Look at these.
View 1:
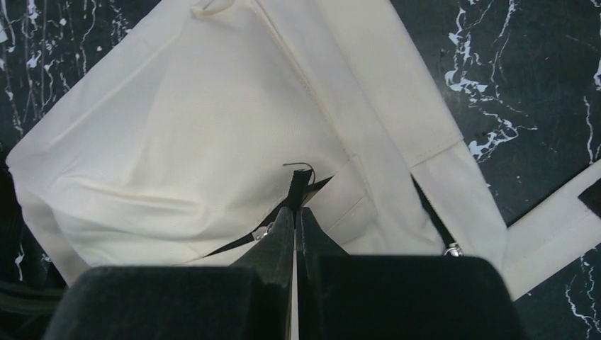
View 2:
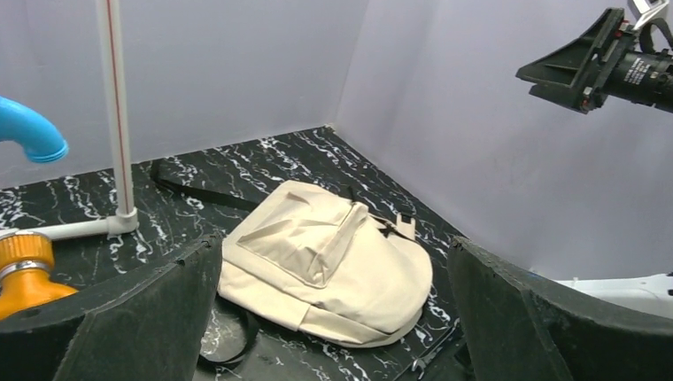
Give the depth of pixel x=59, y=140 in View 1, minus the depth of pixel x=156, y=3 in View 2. -479 mm.
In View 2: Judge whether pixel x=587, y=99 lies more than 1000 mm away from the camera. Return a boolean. False
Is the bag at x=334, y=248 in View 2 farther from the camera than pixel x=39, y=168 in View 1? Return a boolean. True
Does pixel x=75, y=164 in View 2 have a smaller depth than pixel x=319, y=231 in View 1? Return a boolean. False
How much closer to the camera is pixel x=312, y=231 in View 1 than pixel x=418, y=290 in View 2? 601 mm.
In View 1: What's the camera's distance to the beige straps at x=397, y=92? ~231 mm.
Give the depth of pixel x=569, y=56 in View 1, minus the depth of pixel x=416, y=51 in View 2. -791 mm.
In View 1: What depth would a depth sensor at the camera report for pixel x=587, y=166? ~223 mm.
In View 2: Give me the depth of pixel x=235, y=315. ~632 mm.
